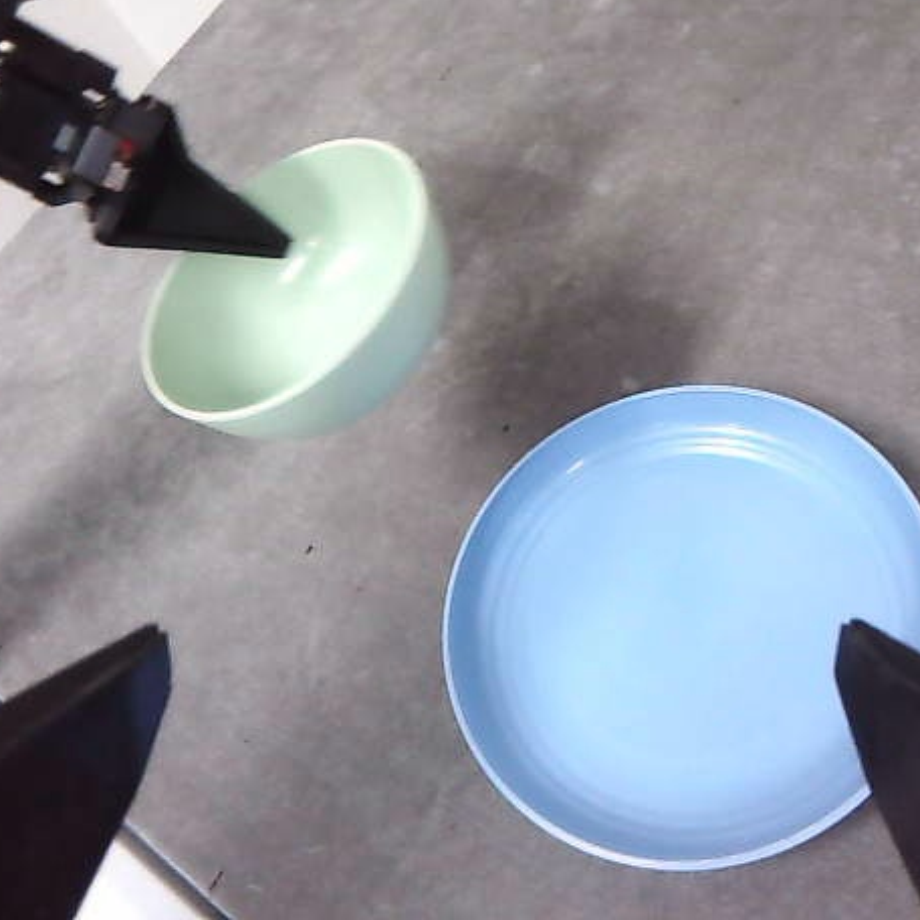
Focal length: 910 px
- The plate at pixel x=662, y=571 closer than 20 cm to the fingertips? (yes/no)
- No.
- The green bowl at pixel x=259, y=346 closer than 50 cm to the fingertips? (yes/no)
- Yes.
